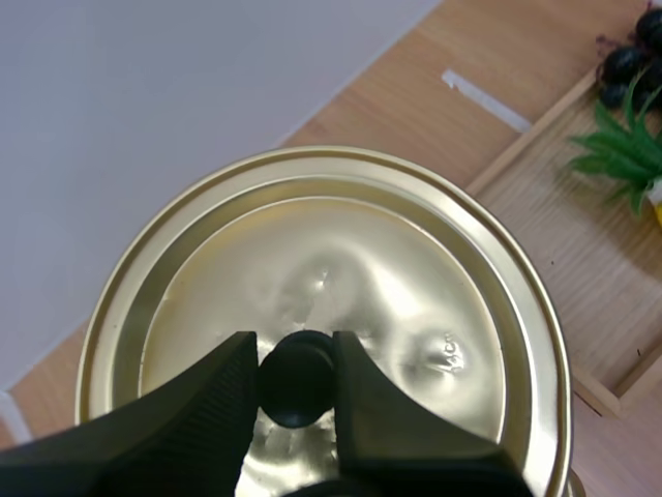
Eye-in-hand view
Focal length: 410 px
What depth does the camera see the spot at (393,41) at? Tell me briefly.
About 14.4 inches from the camera.
Straight-line distance, the lid at (353,259) to the tray at (579,280)? Tell me briefly.
About 8.3 inches.
What depth would a depth sensor at the camera report for the spot at (284,72)? Tell me briefly.
Depth: 12.0 inches.
Say the depth of the lid at (353,259). Tell me briefly.
Close to 5.8 inches.
